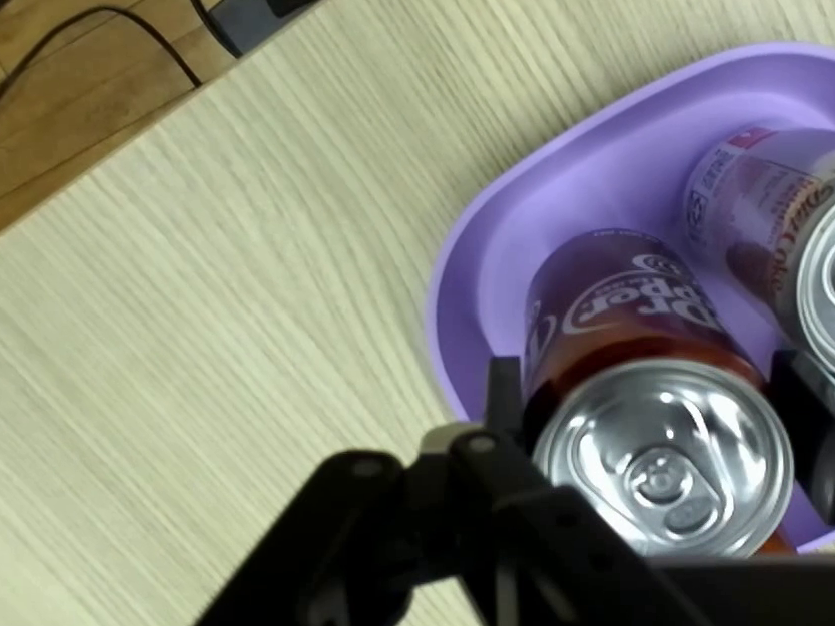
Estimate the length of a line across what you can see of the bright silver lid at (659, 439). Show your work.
Physical size ≈ 5.1 cm
Edge pixels: (586, 380), (773, 532)
Size in pixels = sqrt((773 - 586)^2 + (532 - 380)^2) = 241 px
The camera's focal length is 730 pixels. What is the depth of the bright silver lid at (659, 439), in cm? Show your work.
Distance = focal length * physical size / size in pixels = 730 * 5.1 / 241 = 15.4 cm
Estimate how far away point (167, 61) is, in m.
0.937
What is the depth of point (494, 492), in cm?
10.4
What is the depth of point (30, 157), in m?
0.980
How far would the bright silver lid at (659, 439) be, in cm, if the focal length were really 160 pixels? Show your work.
Distance = focal length * physical size / size in pixels = 160 * 5.1 / 241 = 3.4 cm
